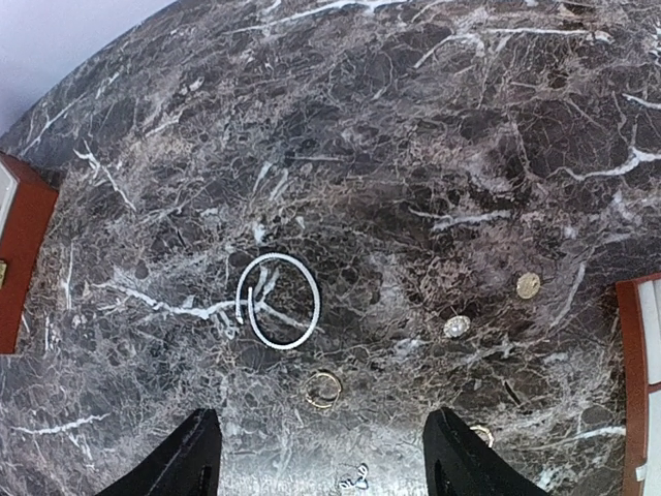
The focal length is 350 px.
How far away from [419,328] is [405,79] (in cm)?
16.5

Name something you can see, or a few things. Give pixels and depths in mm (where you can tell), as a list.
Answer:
- gold ring [323,388]
- pale stud [457,327]: 184 mm
- gold bead [529,284]: 174 mm

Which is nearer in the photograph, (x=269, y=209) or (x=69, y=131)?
(x=269, y=209)

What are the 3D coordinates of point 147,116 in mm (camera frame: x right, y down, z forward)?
(-170, -130, 303)

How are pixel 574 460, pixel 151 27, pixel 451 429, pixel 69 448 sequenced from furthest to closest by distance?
pixel 151 27 > pixel 69 448 > pixel 574 460 > pixel 451 429

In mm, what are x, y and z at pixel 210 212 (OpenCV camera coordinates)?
(-82, -27, 253)

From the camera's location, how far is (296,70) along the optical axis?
9.93 inches

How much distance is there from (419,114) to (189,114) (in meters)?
0.195

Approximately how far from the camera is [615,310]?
15.4cm

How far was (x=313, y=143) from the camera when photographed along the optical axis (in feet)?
0.770

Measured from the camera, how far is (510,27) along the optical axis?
202 mm

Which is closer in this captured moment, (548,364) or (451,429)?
(451,429)

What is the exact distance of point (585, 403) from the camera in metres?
0.150

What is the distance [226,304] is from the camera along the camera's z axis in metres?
0.235

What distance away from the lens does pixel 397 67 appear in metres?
0.225

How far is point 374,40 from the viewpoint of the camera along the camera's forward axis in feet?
0.772

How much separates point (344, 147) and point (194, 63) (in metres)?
0.189

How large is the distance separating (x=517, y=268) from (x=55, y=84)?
0.699 meters
